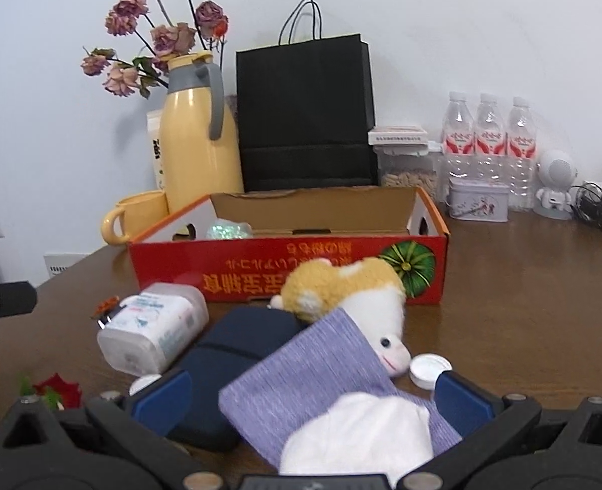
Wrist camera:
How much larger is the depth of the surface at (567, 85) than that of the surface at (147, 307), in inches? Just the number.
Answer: 10.8
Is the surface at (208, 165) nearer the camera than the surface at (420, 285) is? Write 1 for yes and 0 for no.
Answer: 0
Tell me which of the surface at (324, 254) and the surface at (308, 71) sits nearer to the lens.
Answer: surface at (324, 254)
